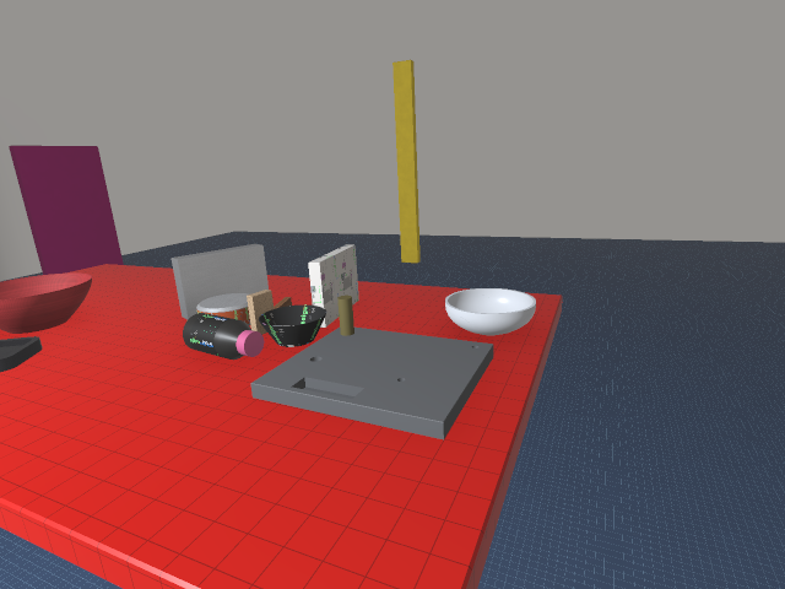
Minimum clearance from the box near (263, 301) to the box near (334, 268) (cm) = 5.5
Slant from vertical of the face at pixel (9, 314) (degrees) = 33
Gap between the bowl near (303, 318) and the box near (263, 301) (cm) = 1.2
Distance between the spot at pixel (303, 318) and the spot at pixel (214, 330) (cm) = 12.9
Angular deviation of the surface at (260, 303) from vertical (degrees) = 0
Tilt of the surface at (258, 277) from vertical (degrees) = 0
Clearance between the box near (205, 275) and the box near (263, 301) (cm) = 13.3
